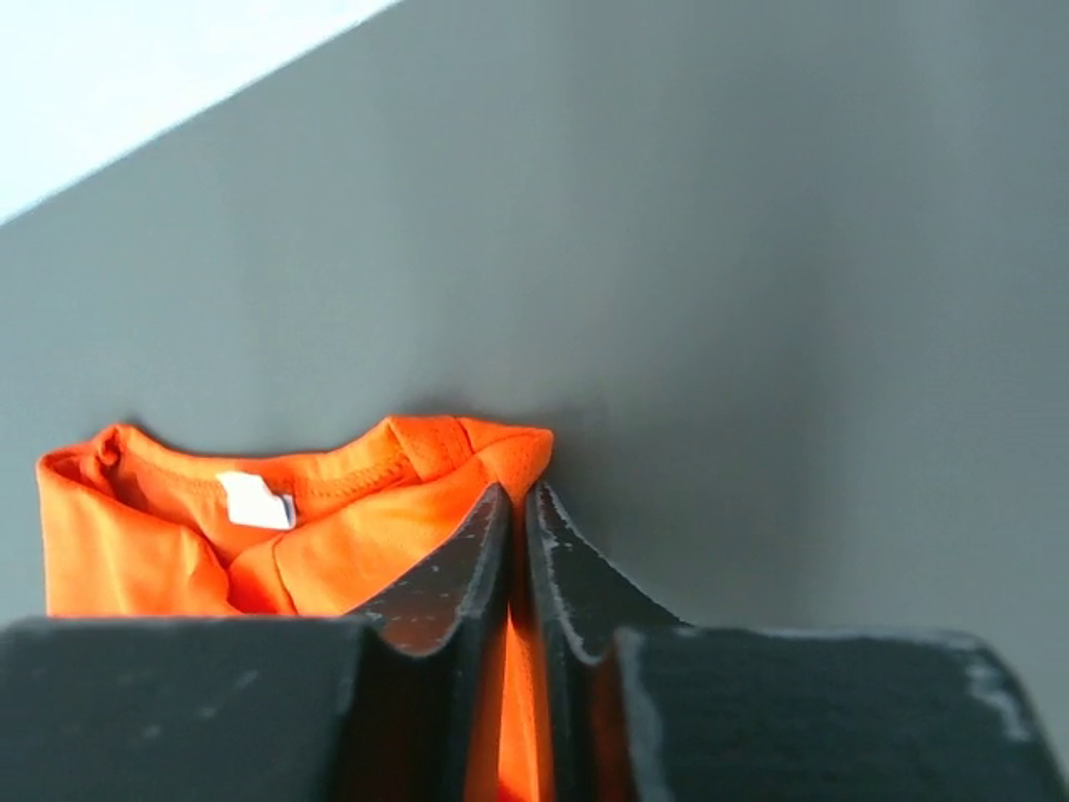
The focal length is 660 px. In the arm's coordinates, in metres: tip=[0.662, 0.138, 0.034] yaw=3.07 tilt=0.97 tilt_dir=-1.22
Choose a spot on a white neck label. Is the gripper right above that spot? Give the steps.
White neck label: at (256, 498)
Where the gripper would land: (526, 493)
Offset right in the image ≈ -0.091 m
Offset up in the image ≈ -0.010 m
Image right, in the arm's axes = (cos(yaw), sin(yaw)) = (cos(3.07), sin(3.07)) = (-0.997, 0.072)
Image up, in the arm's axes = (-sin(yaw), cos(yaw)) = (-0.072, -0.997)
Move = offset right · image right + offset up · image up = -0.091 · (-0.997, 0.072) + (-0.010) · (-0.072, -0.997) = (0.091, 0.003) m
New position = tip + move = (0.662, 0.138) + (0.091, 0.003) = (0.753, 0.141) m
Distance to move = √(0.091² + 0.003²) = 0.091 m
Lined up (within 0.02 m)? 0.091 ≥ 0.02, so no
